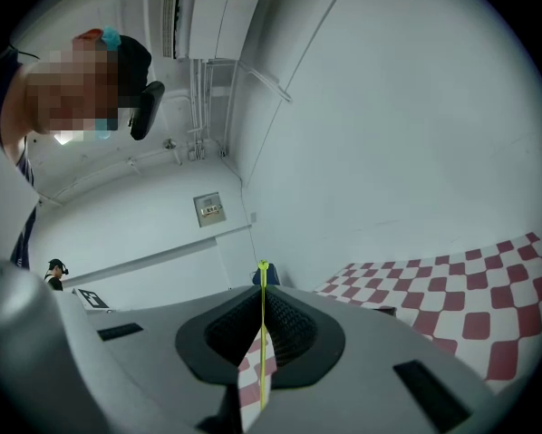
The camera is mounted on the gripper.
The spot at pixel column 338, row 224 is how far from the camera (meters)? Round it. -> 0.9
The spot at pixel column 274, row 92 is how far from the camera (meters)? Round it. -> 1.0
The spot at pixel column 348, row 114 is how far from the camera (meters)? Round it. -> 0.6
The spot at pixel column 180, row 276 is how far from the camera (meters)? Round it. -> 1.9
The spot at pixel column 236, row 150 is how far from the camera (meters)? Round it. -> 2.4
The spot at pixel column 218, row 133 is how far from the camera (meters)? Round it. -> 2.2
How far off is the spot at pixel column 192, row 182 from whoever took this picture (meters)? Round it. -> 2.3
